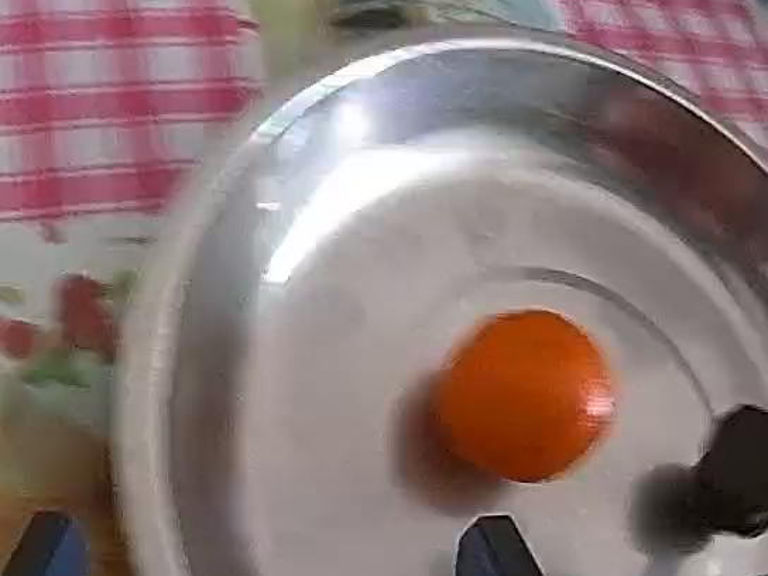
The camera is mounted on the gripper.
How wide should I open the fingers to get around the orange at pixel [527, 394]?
approx. 40 millimetres
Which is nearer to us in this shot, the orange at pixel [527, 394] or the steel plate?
the orange
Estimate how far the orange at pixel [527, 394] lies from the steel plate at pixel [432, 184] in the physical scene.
approx. 77 millimetres
